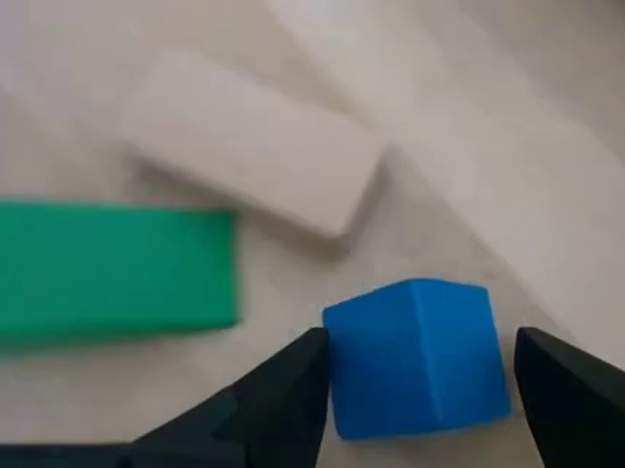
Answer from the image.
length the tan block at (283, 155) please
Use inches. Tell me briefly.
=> Estimated 2.1 inches.
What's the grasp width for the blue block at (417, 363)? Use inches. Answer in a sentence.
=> It's about 1.3 inches across.
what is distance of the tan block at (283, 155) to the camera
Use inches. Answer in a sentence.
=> That's 3.9 inches.
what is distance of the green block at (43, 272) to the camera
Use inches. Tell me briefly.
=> Approximately 3.4 inches.
